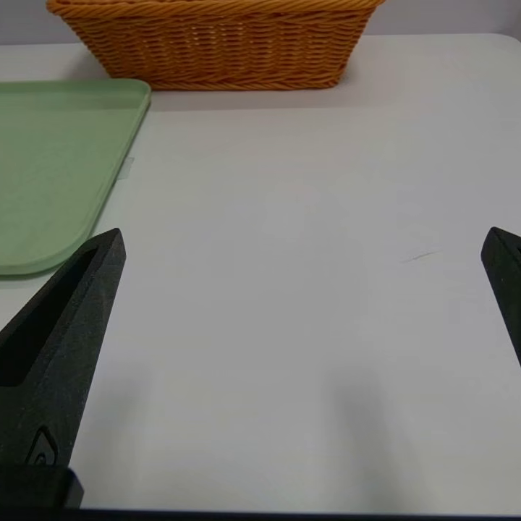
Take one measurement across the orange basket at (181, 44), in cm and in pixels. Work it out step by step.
Physical span ≈ 23.7 cm
Edges: (86, 44), (354, 44)
Apparent span = 354 − 86 = 268 px
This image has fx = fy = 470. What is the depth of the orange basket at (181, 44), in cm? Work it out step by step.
Depth = focal length × physical span / apparent span = 470 × 23.7 / 268 = 41.6 cm
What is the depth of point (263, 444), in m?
0.188
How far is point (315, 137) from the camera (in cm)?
37.5
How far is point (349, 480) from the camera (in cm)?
17.6
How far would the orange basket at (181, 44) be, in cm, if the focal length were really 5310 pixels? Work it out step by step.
Depth = focal length × physical span / apparent span = 5310 × 23.7 / 268 = 469.6 cm
